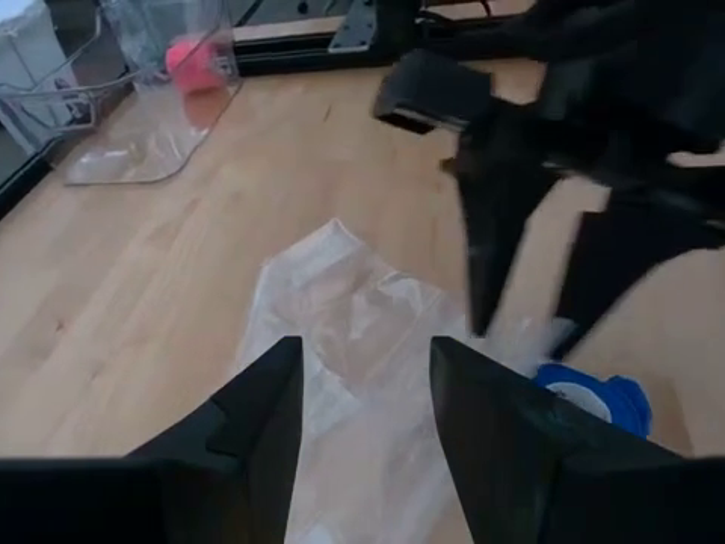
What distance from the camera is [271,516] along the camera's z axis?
0.074 meters

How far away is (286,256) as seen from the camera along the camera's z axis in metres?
0.372

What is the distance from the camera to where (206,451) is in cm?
5.8

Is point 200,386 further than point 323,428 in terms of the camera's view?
Yes

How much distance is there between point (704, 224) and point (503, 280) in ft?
0.251

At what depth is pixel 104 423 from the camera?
28.4cm

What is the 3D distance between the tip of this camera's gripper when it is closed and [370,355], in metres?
0.192

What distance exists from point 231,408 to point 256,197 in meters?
0.379

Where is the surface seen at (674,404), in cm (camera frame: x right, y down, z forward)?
(15.7, 6.7, 25.9)

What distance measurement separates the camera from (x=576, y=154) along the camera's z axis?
19.2cm

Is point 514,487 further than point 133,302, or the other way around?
point 133,302

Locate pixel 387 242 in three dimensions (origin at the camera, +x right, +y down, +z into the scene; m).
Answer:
(0.018, -0.022, 0.369)

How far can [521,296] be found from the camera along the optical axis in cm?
31.8

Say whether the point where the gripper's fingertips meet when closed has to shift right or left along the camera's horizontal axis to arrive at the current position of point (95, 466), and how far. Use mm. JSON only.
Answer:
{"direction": "left", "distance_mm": 20}

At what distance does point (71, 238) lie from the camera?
0.421m

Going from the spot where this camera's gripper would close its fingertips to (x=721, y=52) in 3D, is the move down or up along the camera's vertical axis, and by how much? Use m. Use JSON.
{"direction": "up", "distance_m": 0.084}

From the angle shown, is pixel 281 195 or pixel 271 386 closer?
pixel 271 386

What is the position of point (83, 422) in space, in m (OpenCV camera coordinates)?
(-0.172, 0.093, 0.286)

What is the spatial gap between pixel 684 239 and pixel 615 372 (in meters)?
0.100

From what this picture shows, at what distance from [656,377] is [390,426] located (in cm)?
14.3

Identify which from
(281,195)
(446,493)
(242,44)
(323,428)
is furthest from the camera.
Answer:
(242,44)

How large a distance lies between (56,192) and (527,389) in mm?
536

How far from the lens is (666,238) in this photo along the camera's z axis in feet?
0.665

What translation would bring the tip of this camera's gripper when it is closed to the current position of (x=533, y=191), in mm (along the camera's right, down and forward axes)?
(64, -51, 84)

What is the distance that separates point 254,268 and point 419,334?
137 millimetres

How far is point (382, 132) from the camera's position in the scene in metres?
0.483

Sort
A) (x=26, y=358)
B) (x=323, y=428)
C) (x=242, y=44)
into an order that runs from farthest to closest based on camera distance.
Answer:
(x=242, y=44) → (x=26, y=358) → (x=323, y=428)
